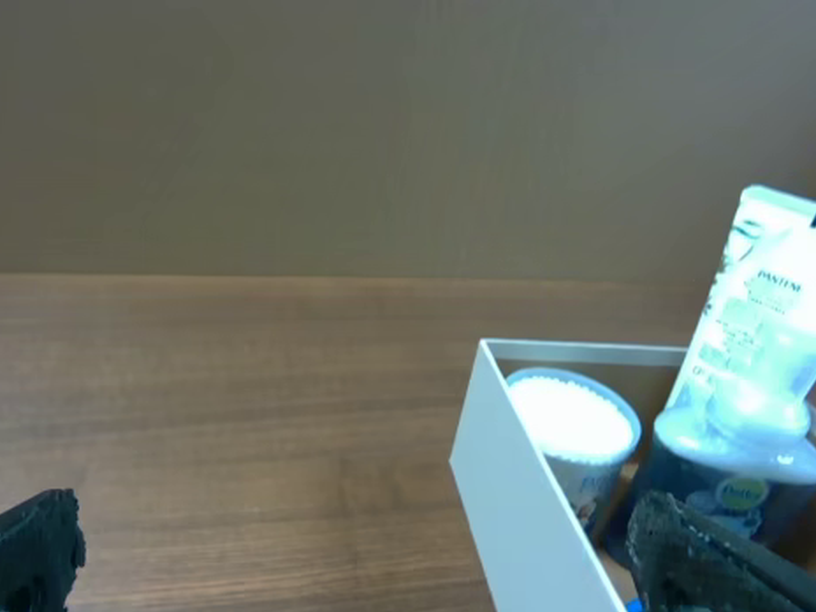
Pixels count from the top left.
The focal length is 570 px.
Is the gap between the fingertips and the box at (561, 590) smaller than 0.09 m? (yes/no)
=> No.
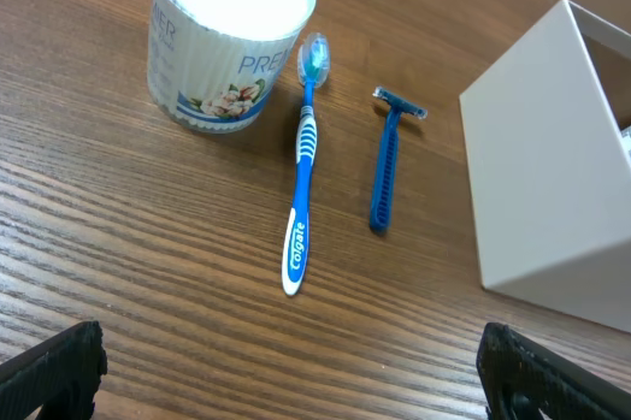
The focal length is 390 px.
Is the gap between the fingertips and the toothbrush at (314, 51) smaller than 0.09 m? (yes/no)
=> No.
